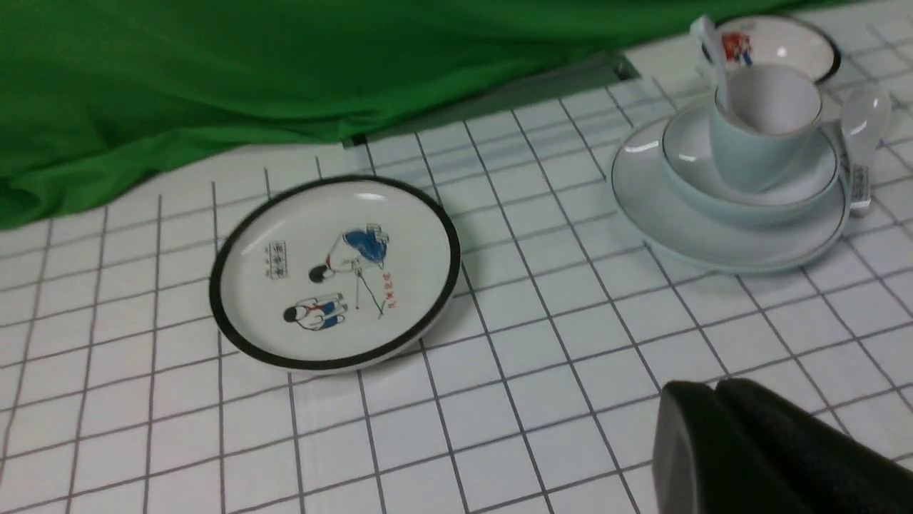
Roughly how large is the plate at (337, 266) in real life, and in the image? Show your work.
Real span: about 18.8 cm
Edges: (214, 315), (456, 234)
Span in the image = sqrt((456 - 214)^2 + (315 - 234)^2) = 255 px
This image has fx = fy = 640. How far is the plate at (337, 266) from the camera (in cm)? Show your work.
Distance = focal length * real span / span in the image = 640 * 18.8 / 255 = 47.2 cm
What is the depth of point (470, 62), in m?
0.64
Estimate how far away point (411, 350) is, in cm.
46.1
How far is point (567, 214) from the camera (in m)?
0.54
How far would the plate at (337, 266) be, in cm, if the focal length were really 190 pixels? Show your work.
Distance = focal length * real span / span in the image = 190 * 18.8 / 255 = 14.0 cm
